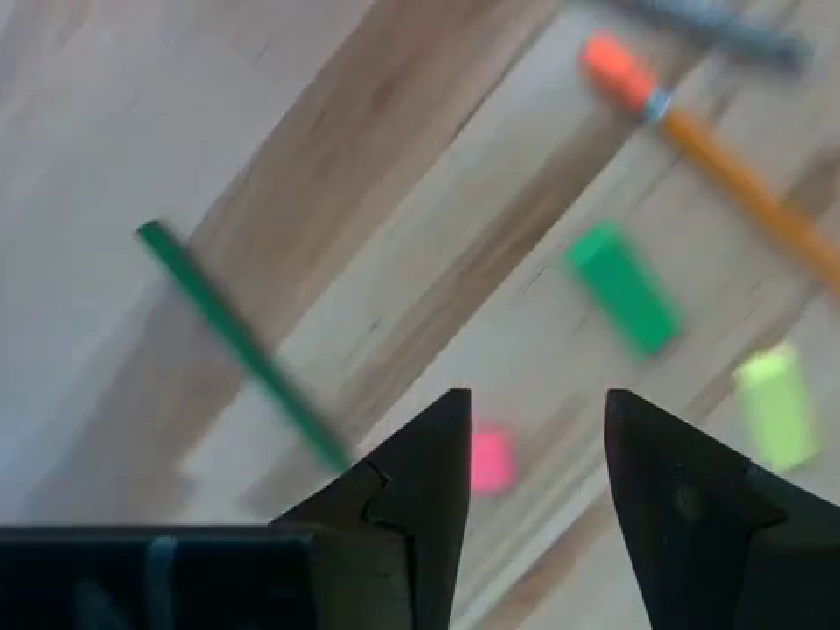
Which lies nearer to the arm's fingertips, the green eraser at (622, 282) or the green pencil at (154, 235)?
Answer:
The green eraser.
What lateral and vertical jog brings the TCP onto the line toward the red eraser at (494, 462)?
Answer:
11 millimetres to the left, then 68 millimetres down.
Determine the axial distance between the fingertips and the red eraser at (494, 462).
Answer:
Approx. 86 millimetres.
